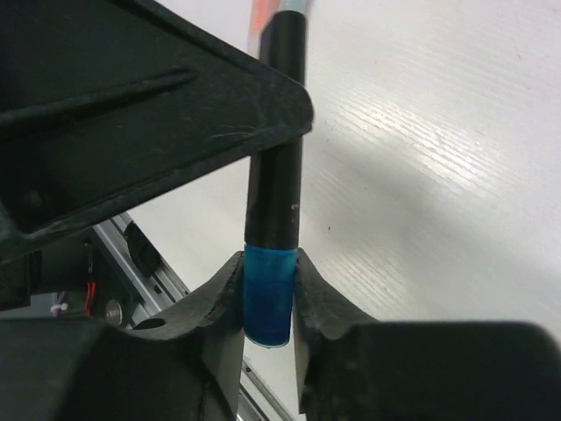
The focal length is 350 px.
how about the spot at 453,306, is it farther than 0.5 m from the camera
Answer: no
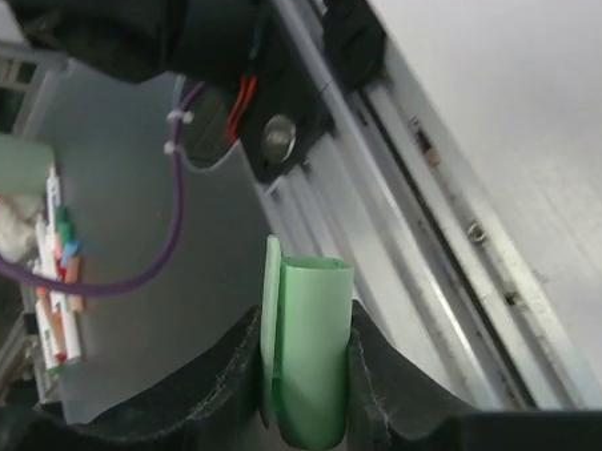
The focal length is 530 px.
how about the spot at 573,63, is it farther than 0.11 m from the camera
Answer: yes
